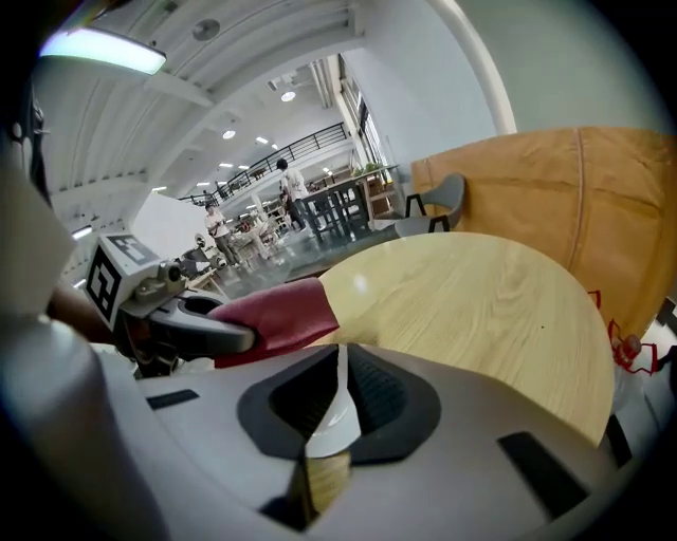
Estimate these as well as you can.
Let me know the depth of the spot at x=382, y=254. [cm] 44 centimetres.
Distance between the spot at x=482, y=266 and the spot at x=382, y=254 please
[cm] 25 centimetres.
Which has the lower depth value, the spot at x=482, y=266 or the spot at x=367, y=190? The spot at x=482, y=266.
